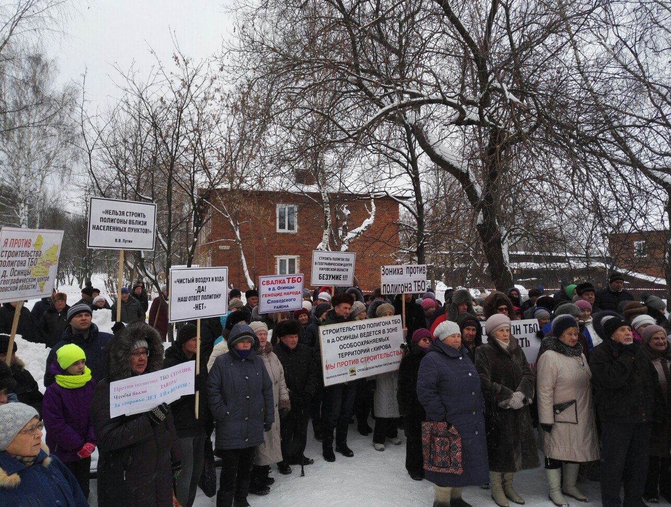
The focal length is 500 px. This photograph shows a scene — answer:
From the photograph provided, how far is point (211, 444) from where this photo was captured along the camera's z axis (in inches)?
198

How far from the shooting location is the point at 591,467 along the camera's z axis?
17.2 feet

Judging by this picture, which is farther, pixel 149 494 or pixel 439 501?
pixel 439 501

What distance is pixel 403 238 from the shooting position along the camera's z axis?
15.6 m

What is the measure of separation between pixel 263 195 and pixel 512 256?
6411mm

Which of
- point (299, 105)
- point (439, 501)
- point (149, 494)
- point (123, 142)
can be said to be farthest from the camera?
point (123, 142)

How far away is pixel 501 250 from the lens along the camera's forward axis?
916 cm

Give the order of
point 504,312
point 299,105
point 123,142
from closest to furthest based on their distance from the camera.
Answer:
1. point 504,312
2. point 299,105
3. point 123,142

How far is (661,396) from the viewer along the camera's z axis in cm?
480

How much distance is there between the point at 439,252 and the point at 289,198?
638 cm

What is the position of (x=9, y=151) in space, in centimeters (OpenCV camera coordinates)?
(-1579, -494, 2447)

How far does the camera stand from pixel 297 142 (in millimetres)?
8781

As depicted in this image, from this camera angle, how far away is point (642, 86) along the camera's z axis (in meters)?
8.01

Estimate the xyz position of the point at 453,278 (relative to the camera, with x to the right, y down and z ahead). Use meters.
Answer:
(2.17, 0.46, 9.28)

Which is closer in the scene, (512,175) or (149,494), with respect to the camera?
(149,494)

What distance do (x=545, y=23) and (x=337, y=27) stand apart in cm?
314

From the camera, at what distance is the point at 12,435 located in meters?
2.52

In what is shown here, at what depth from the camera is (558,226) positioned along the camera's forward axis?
7.17m

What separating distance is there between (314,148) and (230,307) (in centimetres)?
300

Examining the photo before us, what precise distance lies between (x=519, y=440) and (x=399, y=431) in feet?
8.16

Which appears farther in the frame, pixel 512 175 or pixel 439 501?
pixel 512 175

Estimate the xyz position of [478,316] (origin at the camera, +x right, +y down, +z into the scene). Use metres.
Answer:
(2.25, 1.00, 7.96)

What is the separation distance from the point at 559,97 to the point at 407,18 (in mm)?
2544
